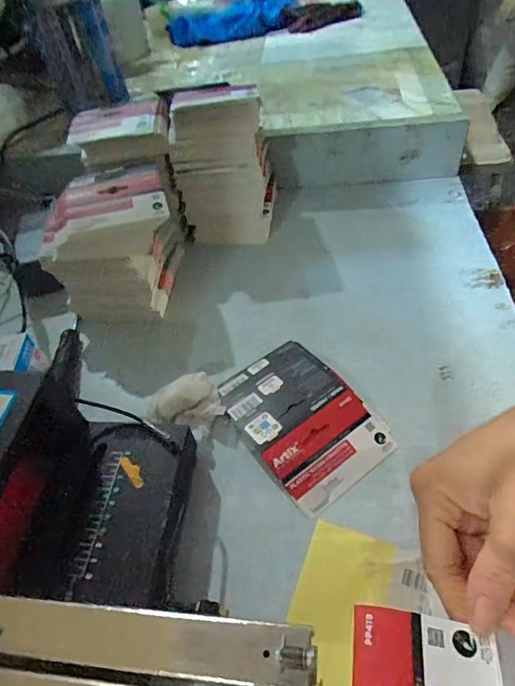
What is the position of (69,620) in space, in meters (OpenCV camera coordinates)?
(-0.096, 0.142, 0.227)

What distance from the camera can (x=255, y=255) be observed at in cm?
57.1

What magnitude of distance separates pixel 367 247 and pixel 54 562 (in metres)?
0.474

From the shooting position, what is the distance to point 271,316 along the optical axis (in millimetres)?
503

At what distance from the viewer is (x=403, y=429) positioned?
0.392 metres

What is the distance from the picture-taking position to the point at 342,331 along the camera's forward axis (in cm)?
47.7

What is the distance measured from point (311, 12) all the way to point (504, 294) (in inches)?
28.62

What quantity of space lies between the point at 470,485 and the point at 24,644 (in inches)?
9.42

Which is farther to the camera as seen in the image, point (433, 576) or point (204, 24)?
point (204, 24)

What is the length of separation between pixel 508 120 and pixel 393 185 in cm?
188.4

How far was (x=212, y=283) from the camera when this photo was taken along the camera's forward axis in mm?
542

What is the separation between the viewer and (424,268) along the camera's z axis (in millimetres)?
533

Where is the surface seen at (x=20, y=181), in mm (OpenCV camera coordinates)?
(-347, -236, 649)

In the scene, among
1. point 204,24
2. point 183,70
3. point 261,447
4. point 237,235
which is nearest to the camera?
point 261,447

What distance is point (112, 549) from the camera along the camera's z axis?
312mm

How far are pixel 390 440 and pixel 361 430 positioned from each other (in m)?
0.025

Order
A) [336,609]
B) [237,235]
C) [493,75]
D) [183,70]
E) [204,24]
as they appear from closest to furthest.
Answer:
1. [336,609]
2. [237,235]
3. [183,70]
4. [204,24]
5. [493,75]

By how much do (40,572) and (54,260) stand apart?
1.000 feet

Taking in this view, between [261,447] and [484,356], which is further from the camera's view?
[484,356]

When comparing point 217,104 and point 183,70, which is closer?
point 217,104

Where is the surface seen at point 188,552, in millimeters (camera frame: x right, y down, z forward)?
(-51, 155, 328)

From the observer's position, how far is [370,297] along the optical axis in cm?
51.1

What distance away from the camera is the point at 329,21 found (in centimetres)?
84.2
